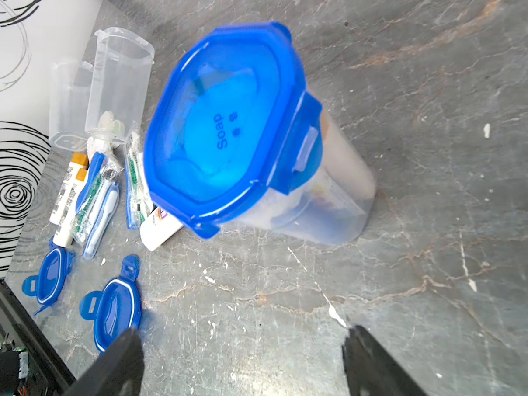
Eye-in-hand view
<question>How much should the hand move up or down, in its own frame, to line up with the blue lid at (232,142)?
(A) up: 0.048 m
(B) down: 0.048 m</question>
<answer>(A)</answer>
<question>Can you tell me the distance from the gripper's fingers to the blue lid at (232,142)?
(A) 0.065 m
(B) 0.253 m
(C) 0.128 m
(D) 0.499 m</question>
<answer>(A)</answer>
